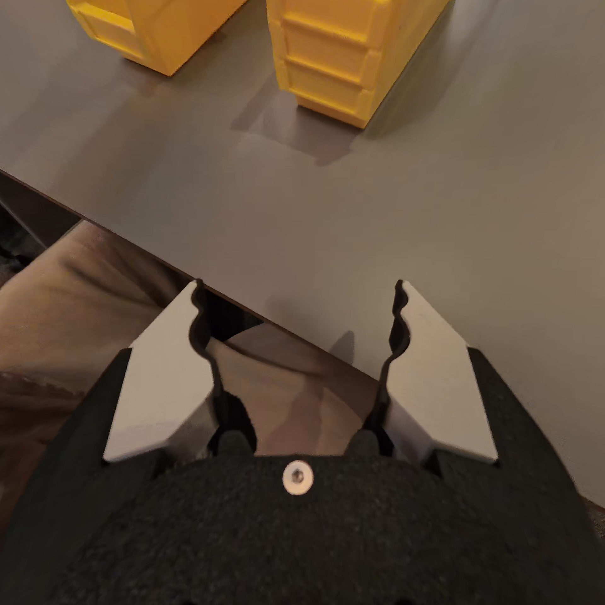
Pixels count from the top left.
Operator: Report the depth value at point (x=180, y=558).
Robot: 4 centimetres
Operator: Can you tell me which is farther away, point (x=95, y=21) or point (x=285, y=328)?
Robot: point (x=95, y=21)
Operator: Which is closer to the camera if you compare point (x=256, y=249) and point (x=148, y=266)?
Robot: point (x=256, y=249)
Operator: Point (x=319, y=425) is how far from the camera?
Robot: 23 centimetres
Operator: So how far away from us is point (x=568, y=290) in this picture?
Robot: 20 centimetres
